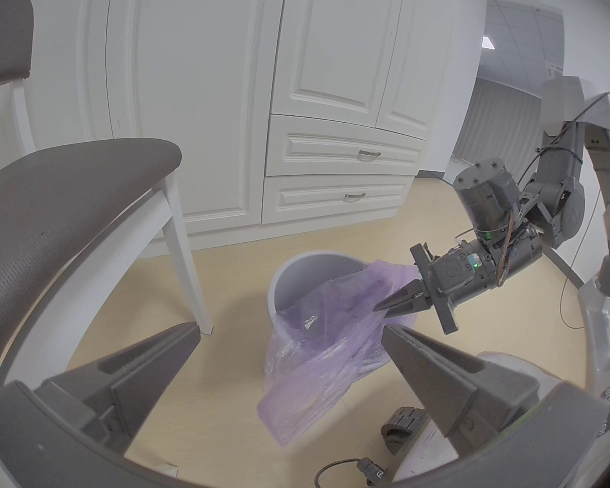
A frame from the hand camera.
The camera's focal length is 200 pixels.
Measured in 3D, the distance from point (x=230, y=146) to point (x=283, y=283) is 38.2 cm.
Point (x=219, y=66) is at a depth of 32.5 cm.
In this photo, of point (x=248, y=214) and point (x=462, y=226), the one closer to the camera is point (x=248, y=214).
